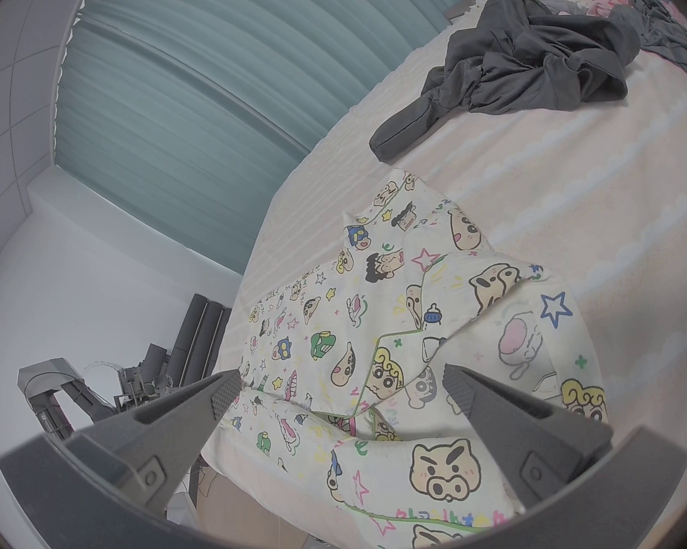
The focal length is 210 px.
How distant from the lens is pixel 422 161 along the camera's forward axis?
0.309 meters

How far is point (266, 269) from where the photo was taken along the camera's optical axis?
693mm

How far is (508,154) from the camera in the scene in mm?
192

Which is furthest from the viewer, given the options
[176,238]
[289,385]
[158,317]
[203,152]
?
[176,238]

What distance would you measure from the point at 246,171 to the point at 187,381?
6.008 ft

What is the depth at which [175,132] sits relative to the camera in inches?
45.22

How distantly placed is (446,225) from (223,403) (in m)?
0.226

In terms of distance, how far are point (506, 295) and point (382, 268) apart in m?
0.150

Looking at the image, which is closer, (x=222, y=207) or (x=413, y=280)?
(x=413, y=280)

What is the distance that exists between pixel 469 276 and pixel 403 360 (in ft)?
0.312

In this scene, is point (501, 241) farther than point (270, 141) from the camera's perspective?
No

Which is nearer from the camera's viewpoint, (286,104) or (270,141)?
(286,104)

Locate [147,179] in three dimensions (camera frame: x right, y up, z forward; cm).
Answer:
(-174.5, 83.5, 137.5)

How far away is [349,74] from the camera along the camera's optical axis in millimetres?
981

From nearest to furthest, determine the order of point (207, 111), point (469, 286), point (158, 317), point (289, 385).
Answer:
point (469, 286) < point (289, 385) < point (207, 111) < point (158, 317)

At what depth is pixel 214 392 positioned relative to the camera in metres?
0.068

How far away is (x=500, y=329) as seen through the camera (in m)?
0.147

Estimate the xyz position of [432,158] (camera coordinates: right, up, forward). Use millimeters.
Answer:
(139, 178, 294)

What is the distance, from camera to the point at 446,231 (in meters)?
0.202

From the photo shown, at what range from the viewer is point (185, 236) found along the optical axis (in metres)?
1.923

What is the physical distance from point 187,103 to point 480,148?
1801mm

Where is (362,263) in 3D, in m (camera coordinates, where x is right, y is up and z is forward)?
(0.027, 0.016, 0.300)

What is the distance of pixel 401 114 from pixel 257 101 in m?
1.313
